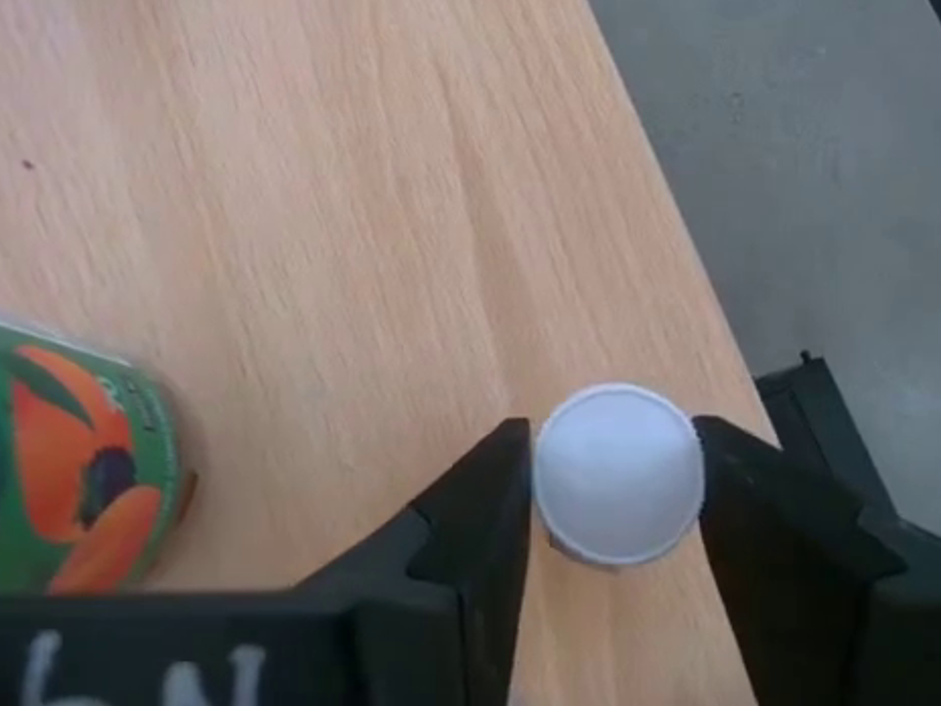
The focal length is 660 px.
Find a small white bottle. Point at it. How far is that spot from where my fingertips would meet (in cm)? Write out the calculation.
Where the fingertips would meet: at (614, 459), depth ≈ 10.9 cm
Small white bottle: at (615, 473), depth ≈ 9.8 cm
Ahead = object depth − fingertip depth = 9.8 − 10.9 = -1.1 cm
Right of the fingertips ≈ -0.1 cm
Down from the fingertips ≈ 0.0 cm
Straight-line distance = √(ahead² + right² + down²) = √((-1.1)² + (-0.1)² + 0.0²) = 1.1 cm
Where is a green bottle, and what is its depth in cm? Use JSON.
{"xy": [23, 467], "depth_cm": 9.3}
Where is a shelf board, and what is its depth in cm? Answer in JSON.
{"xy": [307, 222], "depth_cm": 16.5}
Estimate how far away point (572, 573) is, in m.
0.157
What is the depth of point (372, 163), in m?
0.170
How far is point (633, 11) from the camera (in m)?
1.154
